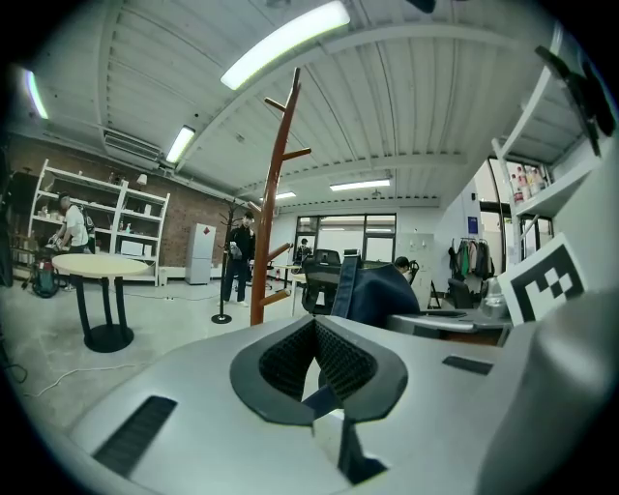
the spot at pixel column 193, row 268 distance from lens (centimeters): 291
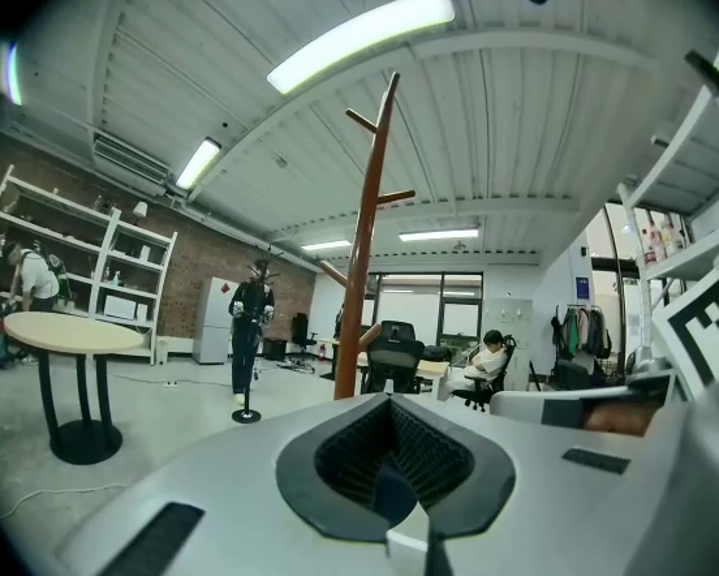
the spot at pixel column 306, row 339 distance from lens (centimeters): 485
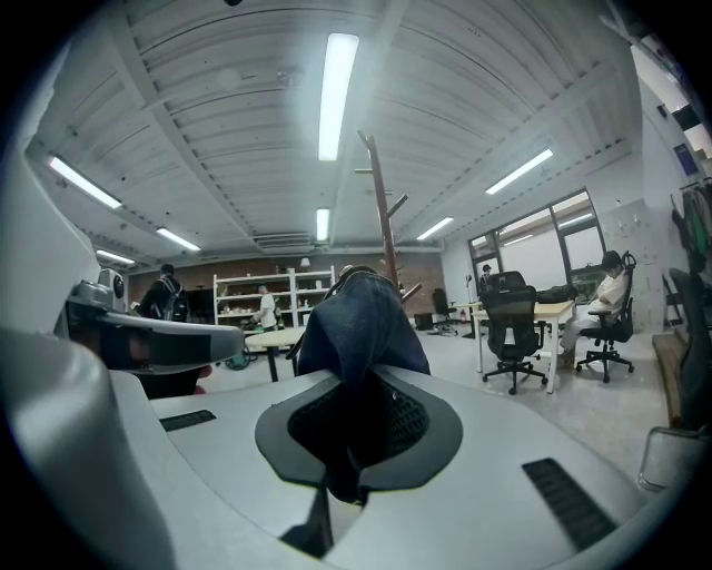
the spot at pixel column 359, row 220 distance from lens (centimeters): 359
